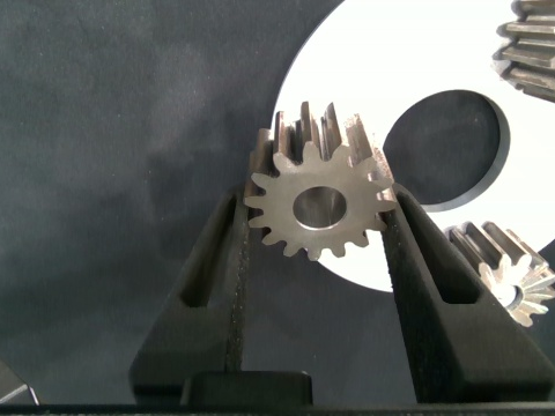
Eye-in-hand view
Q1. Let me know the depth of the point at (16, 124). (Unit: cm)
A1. 14.8

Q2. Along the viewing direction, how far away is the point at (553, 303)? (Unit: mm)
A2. 191

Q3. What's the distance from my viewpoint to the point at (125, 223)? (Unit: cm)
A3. 16.8

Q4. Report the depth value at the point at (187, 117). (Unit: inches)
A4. 5.8

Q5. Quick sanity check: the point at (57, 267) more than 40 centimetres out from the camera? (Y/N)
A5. N

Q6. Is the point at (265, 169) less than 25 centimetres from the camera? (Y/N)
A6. Y

